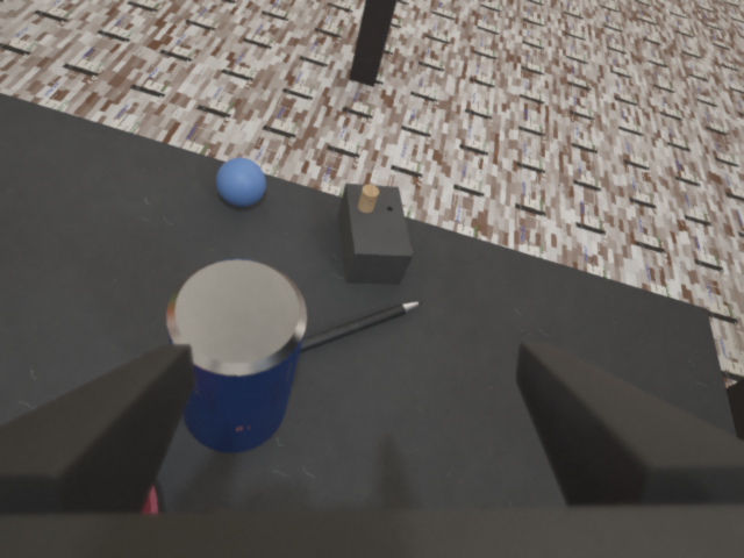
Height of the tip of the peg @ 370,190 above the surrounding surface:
1.9 cm
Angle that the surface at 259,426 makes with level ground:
90 degrees
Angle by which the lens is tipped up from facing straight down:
37 degrees
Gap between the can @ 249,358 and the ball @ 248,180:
13.1 cm
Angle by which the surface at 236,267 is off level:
0 degrees
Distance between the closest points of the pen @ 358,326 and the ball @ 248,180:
12.6 cm
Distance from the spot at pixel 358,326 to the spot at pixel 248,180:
14.5 cm
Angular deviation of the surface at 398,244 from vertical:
90 degrees
